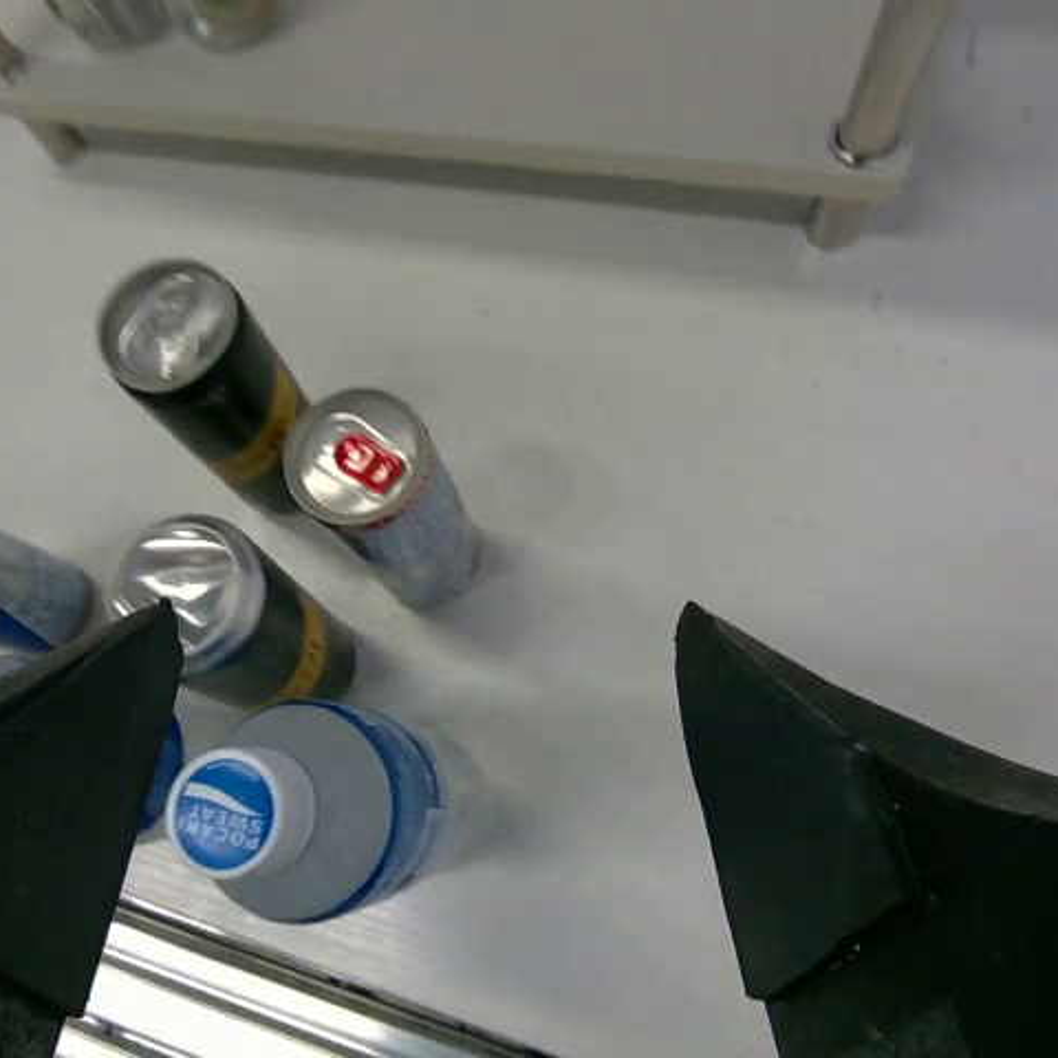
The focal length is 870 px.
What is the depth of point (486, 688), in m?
0.403
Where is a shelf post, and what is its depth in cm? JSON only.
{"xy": [913, 42], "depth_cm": 31.8}
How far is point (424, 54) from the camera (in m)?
0.437
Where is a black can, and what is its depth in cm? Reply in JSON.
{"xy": [184, 342], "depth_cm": 31.2}
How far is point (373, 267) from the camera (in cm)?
48.1
